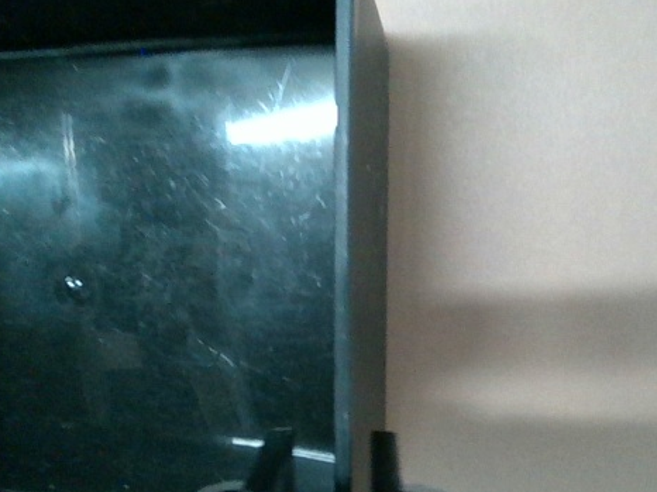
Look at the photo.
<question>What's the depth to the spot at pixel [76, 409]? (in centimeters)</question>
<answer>29</answer>
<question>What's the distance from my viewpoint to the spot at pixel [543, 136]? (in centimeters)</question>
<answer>21</answer>
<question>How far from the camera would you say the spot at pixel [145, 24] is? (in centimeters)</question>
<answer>23</answer>
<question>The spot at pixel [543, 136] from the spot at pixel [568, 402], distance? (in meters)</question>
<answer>0.11</answer>
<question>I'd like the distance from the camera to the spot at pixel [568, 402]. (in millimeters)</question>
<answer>213</answer>
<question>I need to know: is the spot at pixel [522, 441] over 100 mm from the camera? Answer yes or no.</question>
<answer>Yes.</answer>
